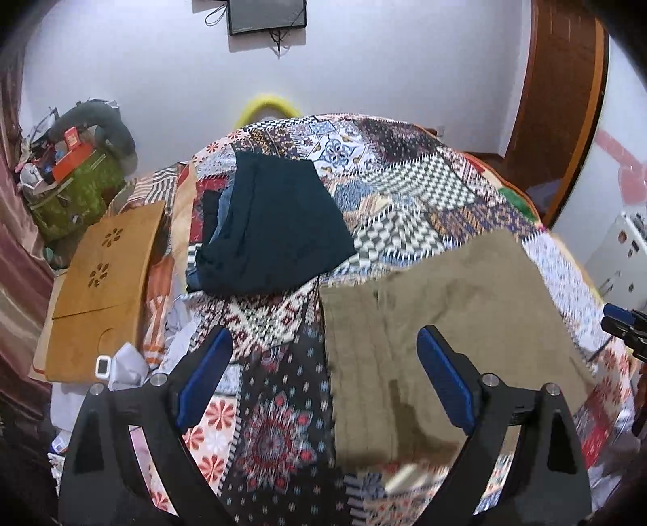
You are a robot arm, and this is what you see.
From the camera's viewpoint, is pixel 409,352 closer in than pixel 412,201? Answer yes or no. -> yes
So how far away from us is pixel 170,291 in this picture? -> around 0.437 m
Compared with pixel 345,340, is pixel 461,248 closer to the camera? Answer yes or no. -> no
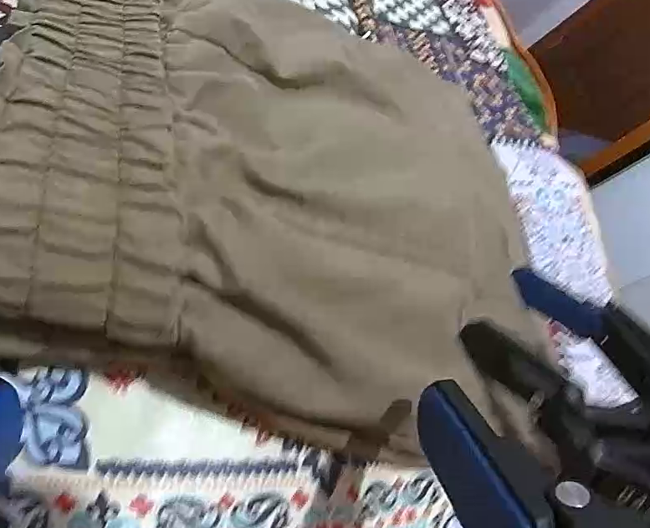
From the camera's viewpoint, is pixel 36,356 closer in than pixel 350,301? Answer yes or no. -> yes
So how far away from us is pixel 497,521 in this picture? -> around 0.078 m
